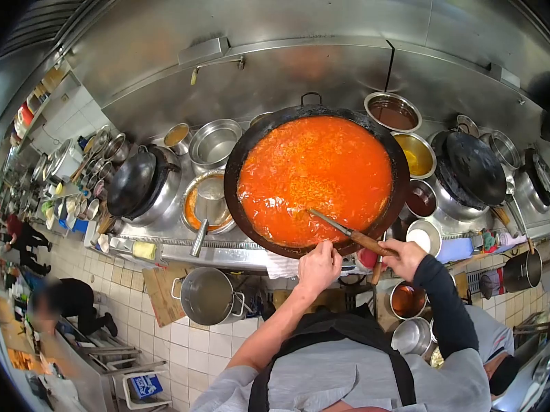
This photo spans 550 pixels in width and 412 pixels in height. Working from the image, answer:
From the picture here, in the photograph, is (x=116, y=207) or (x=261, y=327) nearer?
(x=261, y=327)

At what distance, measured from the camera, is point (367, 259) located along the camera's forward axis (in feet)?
2.46

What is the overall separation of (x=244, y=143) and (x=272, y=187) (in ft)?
0.74

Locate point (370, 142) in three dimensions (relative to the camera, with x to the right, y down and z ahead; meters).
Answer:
(0.390, -0.262, 0.784)

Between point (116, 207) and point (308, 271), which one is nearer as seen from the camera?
point (308, 271)

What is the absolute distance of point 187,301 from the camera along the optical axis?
99.5 centimetres

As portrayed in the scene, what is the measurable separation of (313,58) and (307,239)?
0.93 meters

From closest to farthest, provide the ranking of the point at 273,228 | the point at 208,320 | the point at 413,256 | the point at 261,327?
the point at 413,256 → the point at 261,327 → the point at 273,228 → the point at 208,320

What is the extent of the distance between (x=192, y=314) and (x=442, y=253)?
1.27m

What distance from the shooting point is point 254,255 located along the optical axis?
84.6 cm

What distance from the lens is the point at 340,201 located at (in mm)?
714

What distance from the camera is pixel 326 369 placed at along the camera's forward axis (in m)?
0.23

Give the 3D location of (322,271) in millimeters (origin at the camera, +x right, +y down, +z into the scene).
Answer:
(112, 155, 474)

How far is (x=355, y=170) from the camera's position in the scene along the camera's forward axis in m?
0.75

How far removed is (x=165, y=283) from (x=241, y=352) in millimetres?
1590

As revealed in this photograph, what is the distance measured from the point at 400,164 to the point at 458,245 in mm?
498

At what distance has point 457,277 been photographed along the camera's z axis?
124.1cm

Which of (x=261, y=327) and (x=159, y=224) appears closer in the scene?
(x=261, y=327)

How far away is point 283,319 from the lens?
1.466ft

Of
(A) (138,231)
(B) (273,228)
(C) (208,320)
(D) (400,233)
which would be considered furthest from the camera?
(A) (138,231)

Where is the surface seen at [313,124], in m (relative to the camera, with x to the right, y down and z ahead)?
(0.169, -0.361, 0.878)

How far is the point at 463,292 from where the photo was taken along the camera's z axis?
113.0 centimetres

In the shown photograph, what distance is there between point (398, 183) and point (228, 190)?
2.006 ft
